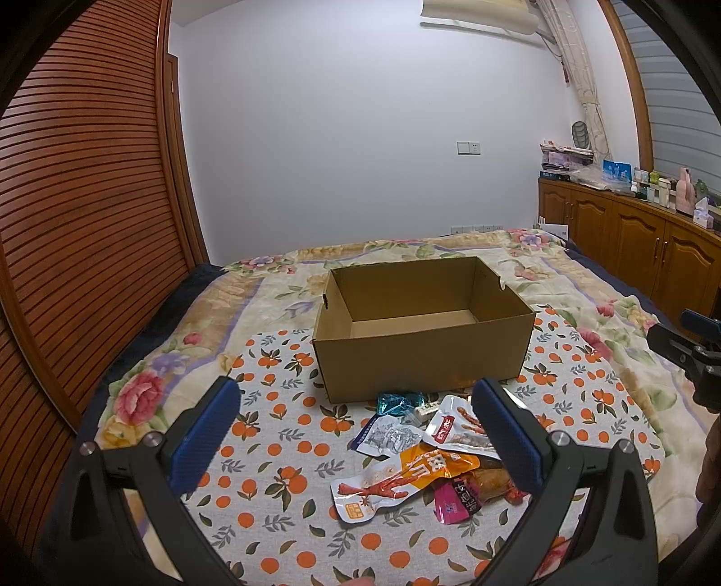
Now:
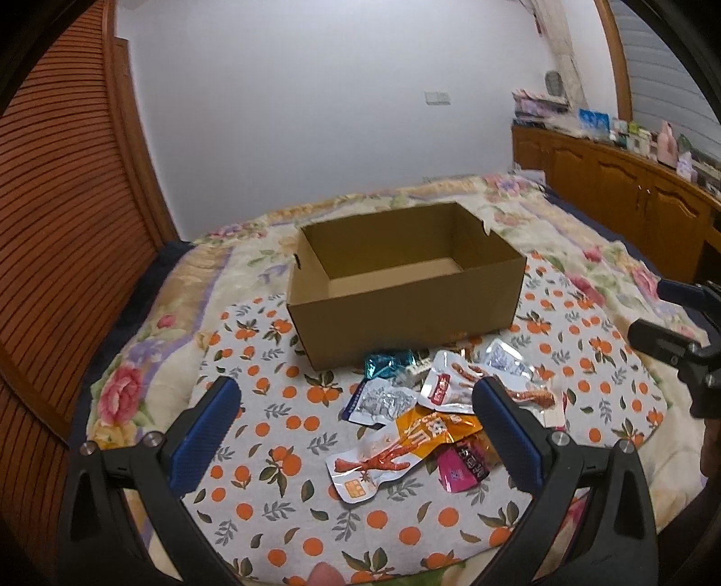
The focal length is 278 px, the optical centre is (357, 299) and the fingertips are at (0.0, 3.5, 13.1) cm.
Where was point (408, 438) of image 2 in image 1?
[409, 470]
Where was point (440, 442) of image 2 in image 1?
[438, 476]
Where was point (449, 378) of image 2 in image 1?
[453, 420]
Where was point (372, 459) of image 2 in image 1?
[374, 486]
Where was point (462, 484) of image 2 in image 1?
[454, 517]
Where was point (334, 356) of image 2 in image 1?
[350, 392]
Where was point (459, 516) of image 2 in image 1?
[448, 545]
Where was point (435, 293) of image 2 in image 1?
[448, 342]
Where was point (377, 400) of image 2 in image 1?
[385, 434]
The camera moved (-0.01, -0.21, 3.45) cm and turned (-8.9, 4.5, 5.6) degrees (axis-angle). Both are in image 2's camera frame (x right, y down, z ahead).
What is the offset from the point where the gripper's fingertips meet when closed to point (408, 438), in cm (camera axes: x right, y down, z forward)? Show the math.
In image 1: (409, 470)
Lens distortion: too large to triangulate
Depth ≈ 26.2 cm
Right of the camera ≈ 5.3 cm
Down from the camera ≈ 14.6 cm
From the fingertips = (right, down, depth) - fingertips = (5.3, 14.6, 26.2) - (0.0, 3.5, 13.1) = (5.3, 11.1, 13.1) cm
Is that point where the fingertips would close? no
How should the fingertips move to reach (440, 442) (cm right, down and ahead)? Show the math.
In image 1: (438, 476)
Lens distortion: too large to triangulate
Depth ≈ 24.8 cm
Right of the camera ≈ 8.5 cm
Down from the camera ≈ 14.6 cm
From the fingertips = (right, down, depth) - fingertips = (8.5, 14.6, 24.8) - (0.0, 3.5, 13.1) = (8.5, 11.1, 11.7) cm
Is that point where the fingertips would close? no
